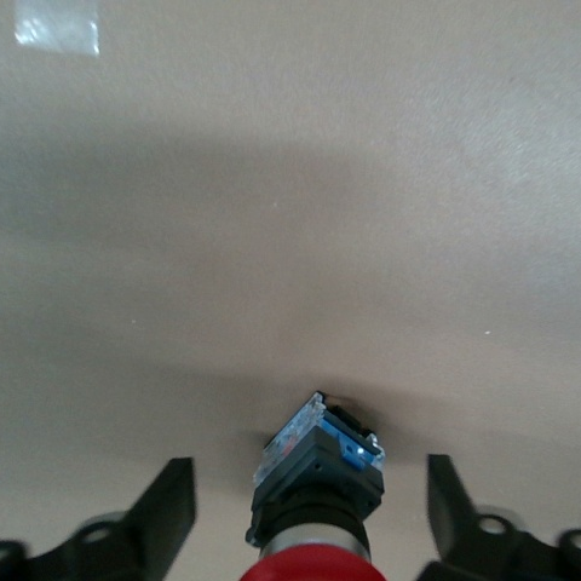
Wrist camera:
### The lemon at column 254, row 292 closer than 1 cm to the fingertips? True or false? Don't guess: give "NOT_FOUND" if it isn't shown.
NOT_FOUND

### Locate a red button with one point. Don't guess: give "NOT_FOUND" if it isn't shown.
column 312, row 484

